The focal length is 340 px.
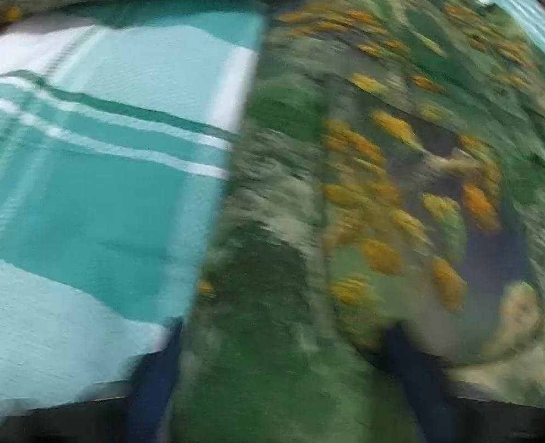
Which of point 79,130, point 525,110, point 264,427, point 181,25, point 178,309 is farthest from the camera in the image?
point 525,110

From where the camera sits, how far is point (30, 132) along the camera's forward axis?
121mm

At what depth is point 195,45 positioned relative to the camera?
0.177 m

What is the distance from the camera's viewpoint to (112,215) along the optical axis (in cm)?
12.1

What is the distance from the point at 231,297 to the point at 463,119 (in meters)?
0.198

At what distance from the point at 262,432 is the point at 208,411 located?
17 mm

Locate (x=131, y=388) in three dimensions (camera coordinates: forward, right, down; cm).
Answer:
(7.1, -3.5, 4.0)

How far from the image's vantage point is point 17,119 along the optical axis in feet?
0.396

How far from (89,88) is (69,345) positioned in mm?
126

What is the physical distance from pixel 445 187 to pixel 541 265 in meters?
0.085

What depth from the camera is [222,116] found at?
0.522 feet

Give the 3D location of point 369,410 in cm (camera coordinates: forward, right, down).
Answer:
(9.0, 3.0, 5.8)

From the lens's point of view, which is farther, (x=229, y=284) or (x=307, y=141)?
(x=307, y=141)

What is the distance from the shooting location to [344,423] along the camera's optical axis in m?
0.086

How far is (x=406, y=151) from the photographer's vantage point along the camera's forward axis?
16.1 cm

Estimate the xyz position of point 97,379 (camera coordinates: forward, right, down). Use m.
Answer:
(0.082, -0.052, 0.045)

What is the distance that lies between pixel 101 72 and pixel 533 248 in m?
0.267

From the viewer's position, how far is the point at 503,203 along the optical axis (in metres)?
0.170

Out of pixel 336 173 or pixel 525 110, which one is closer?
pixel 336 173

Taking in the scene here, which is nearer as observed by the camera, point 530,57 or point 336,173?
point 336,173

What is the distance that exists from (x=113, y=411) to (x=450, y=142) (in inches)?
8.14

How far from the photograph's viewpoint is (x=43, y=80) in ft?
0.447

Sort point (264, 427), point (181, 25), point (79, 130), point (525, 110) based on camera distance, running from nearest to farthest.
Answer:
point (264, 427)
point (79, 130)
point (181, 25)
point (525, 110)
